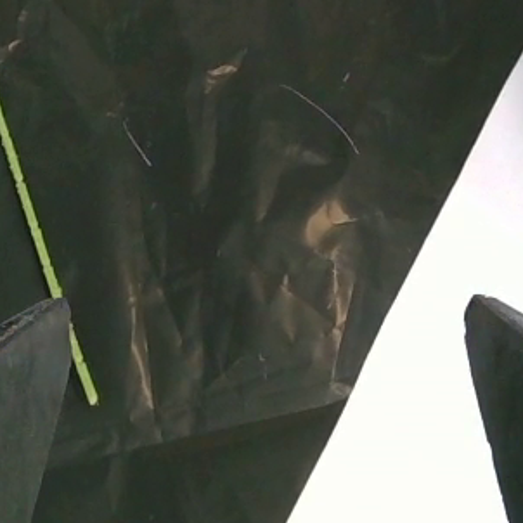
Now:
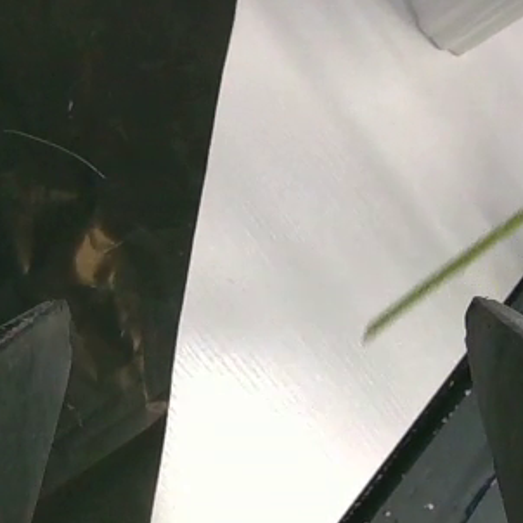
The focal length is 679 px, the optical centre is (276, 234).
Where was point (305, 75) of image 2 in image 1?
out of view
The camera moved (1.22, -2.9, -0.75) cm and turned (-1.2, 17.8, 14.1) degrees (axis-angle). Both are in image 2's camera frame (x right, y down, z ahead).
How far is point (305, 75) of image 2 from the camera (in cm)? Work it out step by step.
Match in image 1: out of view, so can't triangulate
Depth by eye ≈ 52.1 cm
